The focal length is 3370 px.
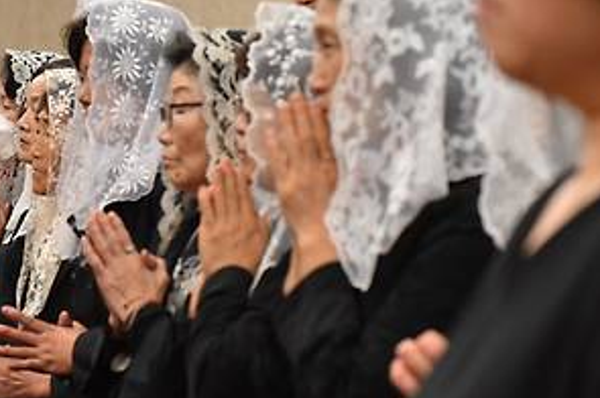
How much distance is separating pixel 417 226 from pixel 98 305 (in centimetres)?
261

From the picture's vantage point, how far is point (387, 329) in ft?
12.8

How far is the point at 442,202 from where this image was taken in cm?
406

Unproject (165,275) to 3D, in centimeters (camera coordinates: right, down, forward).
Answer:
(-23, 13, 585)

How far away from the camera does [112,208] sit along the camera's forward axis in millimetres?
6541

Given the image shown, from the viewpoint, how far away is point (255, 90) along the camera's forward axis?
4935 millimetres

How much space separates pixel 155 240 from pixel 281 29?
1.51 m

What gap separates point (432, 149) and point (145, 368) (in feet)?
4.77

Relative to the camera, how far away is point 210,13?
53.0 ft

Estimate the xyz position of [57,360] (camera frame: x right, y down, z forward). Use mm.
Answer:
(-472, 315, 6584)

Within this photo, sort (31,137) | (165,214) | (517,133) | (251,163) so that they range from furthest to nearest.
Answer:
(31,137) > (165,214) > (251,163) > (517,133)

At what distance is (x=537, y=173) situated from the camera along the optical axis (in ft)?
10.5

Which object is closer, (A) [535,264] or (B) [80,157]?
(A) [535,264]

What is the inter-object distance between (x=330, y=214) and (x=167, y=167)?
1691 mm

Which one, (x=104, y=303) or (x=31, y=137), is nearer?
(x=104, y=303)

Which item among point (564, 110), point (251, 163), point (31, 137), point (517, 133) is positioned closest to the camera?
point (564, 110)

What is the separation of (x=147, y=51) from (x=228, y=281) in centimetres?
183

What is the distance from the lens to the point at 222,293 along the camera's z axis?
191 inches

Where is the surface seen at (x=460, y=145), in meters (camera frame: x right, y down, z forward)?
(0.20, -0.07, 4.14)

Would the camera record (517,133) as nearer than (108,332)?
Yes

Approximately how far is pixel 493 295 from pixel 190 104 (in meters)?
3.74

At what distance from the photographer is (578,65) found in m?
2.03

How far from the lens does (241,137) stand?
5.02 meters
